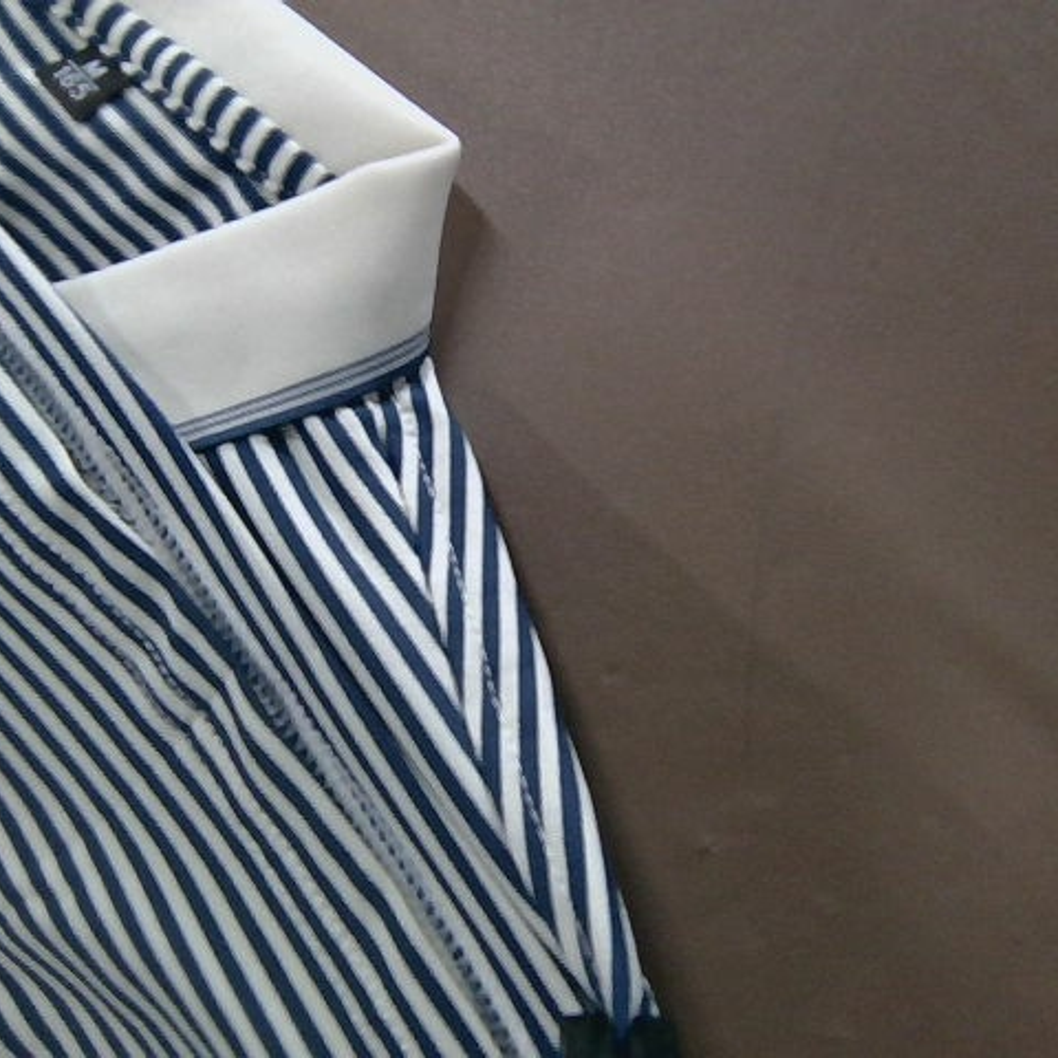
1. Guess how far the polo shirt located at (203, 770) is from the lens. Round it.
19 cm
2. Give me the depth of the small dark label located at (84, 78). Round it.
21 cm
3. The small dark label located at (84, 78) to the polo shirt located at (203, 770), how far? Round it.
14 cm
